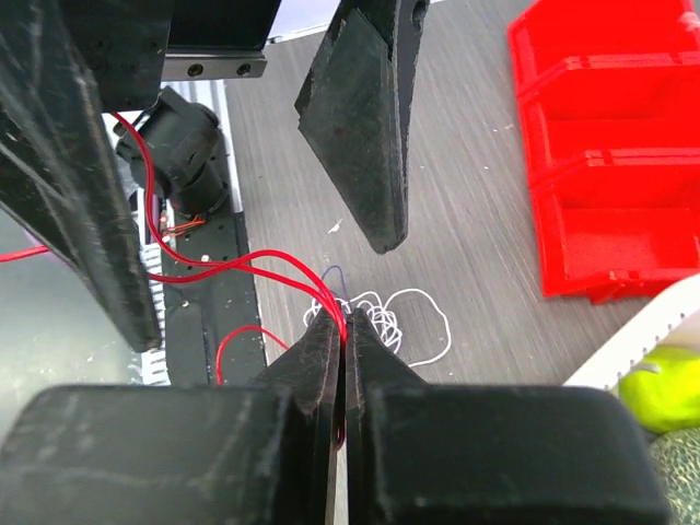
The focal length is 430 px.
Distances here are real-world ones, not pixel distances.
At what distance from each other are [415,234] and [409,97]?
12.87 inches

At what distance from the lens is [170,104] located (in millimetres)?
385

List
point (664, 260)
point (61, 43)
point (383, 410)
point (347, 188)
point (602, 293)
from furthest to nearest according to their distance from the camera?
point (664, 260) > point (602, 293) > point (347, 188) > point (61, 43) > point (383, 410)

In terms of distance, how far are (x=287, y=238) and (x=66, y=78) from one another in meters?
0.40

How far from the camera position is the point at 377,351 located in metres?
0.10

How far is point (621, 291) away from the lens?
1.251 ft

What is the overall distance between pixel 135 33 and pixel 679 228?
1.684ft

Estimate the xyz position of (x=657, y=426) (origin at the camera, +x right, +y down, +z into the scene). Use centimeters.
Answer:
(24.0, 12.8, 33.2)

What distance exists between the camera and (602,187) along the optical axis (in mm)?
418

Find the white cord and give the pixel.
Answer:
[385, 317]

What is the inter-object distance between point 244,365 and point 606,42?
589 millimetres

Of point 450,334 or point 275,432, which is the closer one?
point 275,432

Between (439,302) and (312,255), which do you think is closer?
(439,302)

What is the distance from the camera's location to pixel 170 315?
17.86 inches

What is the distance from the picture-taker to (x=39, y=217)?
0.11 metres

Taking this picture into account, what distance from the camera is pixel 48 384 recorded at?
1.440 ft

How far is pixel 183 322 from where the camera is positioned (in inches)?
17.70

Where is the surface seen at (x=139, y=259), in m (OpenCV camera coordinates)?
(-0.048, -0.001, 0.095)
